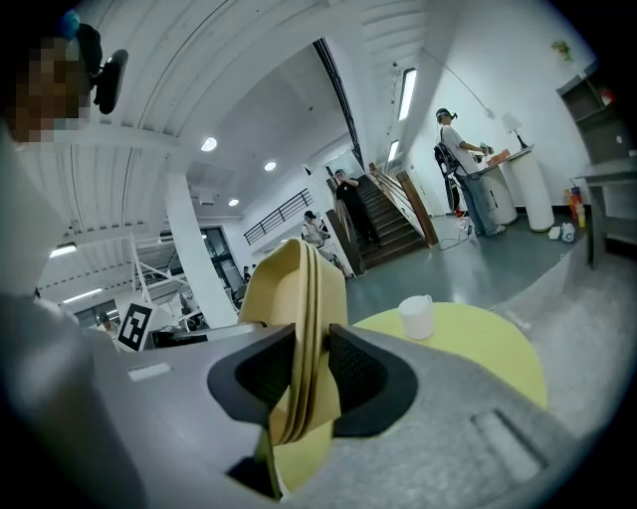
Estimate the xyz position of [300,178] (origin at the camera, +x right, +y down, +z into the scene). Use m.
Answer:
(-0.792, -3.498, 6.838)

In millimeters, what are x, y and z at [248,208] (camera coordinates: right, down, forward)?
(-3989, -2480, 8188)

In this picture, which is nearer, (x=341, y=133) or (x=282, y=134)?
(x=282, y=134)

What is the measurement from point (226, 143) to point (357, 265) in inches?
233.42

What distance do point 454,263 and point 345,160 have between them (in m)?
7.192

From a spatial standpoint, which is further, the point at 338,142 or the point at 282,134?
the point at 338,142

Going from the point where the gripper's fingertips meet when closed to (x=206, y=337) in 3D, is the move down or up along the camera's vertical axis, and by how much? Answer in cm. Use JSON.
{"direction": "down", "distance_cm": 4.5}

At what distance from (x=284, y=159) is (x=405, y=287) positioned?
23.426 ft

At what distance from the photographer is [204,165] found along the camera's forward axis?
14.944 feet

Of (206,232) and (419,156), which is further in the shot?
(206,232)

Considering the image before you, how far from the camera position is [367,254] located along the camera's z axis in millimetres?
2861

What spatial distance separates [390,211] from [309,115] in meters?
4.775

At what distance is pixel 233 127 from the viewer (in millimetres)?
3772

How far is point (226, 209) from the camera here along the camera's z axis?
25.124 feet

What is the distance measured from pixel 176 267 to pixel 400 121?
30.227 ft

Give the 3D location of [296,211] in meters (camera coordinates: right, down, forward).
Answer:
(-0.975, -1.886, 7.021)

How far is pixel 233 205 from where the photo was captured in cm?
783.7

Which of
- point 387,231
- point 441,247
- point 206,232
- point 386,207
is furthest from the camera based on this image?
point 206,232

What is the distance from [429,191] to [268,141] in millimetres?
5983

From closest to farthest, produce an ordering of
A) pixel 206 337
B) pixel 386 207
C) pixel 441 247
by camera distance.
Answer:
1. pixel 206 337
2. pixel 441 247
3. pixel 386 207

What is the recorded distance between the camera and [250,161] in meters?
5.602

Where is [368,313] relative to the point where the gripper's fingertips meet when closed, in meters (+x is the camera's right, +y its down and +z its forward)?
(0.525, 0.574, 1.271)

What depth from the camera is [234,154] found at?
4.873 m

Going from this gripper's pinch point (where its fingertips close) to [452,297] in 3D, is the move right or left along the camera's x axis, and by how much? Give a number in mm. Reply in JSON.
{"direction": "right", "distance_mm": 1051}

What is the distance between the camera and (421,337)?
0.992 feet

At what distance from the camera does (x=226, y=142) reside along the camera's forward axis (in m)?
4.181

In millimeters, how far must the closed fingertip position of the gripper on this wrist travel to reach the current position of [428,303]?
355
